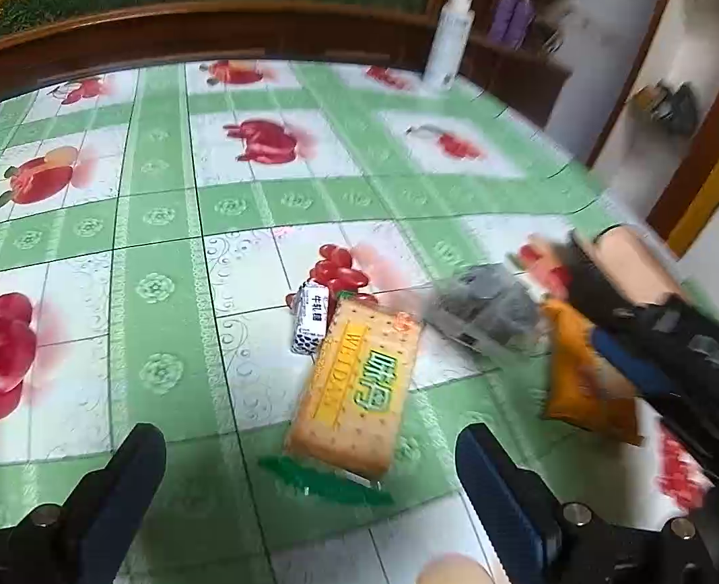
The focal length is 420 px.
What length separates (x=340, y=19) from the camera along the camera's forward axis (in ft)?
3.518

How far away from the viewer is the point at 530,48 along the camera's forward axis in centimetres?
131.2

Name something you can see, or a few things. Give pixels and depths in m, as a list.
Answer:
- flat rectangular cracker packet [355, 393]: 0.186 m
- small black-and-white candy [313, 318]: 0.207 m
- bench [194, 264]: 0.241 m

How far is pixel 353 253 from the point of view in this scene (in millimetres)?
277

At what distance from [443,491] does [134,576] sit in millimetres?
147

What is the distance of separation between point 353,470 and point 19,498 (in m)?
0.159

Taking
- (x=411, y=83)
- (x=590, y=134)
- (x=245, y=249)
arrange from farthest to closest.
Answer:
(x=590, y=134) > (x=411, y=83) > (x=245, y=249)

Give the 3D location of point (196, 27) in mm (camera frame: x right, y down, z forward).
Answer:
(-425, -746, 918)

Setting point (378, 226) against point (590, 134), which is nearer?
point (378, 226)

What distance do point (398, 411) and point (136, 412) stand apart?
12.6 cm

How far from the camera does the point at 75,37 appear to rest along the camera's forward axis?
2.487ft

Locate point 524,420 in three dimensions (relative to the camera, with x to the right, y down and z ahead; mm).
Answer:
(98, 73, 220)

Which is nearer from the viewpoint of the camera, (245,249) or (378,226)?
(245,249)

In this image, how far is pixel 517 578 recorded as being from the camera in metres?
0.069

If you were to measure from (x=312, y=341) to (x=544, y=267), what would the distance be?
0.218m

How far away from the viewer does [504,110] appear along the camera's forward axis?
1.696 feet

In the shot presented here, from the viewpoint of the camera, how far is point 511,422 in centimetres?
21.8

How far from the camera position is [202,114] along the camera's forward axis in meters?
0.376
